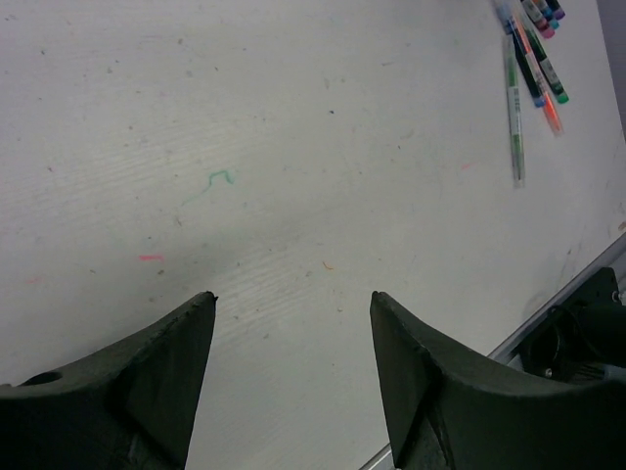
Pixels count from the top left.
Query: How far off is the surface at <148, 304> from the surface at <186, 332>?
(1) 171 millimeters
(2) 107 millimeters
Result: 2
Query: Depth reading at the surface at <350, 255>?
(1) 278 millimeters
(2) 101 millimeters
(3) 167 millimeters
Result: 1
Query: How far do you reckon the surface at <139, 435> is from the surface at <547, 273>?
(1) 72 millimeters
(2) 132 millimeters
(3) 436 millimeters
(4) 240 millimeters
Result: 3
Query: Along the viewing direction, how far away is the surface at <139, 435>?
(1) 44 millimeters
(2) 83 millimeters
(3) 155 millimeters
Result: 2
Query: What's farther from the viewpoint: the surface at <598, 343> or the surface at <387, 53>?
(1) the surface at <598, 343>
(2) the surface at <387, 53>
Result: 1
